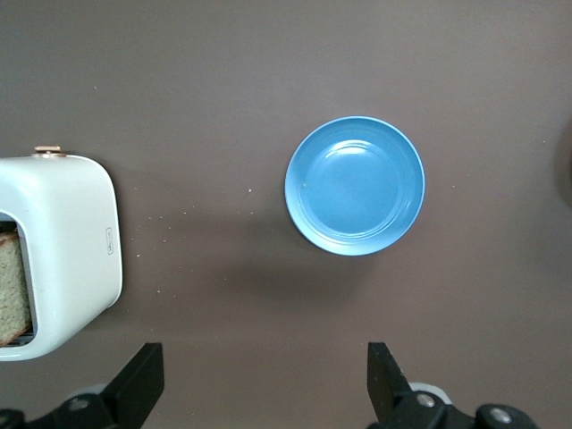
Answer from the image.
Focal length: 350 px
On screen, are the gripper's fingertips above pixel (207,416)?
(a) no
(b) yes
b
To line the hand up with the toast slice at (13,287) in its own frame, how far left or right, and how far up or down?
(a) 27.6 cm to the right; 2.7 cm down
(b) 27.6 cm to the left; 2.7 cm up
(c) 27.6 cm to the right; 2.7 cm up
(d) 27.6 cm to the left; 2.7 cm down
d
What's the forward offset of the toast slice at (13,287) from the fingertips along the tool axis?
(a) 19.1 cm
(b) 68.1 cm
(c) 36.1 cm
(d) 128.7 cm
a
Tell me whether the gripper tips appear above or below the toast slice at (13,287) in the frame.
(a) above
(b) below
b
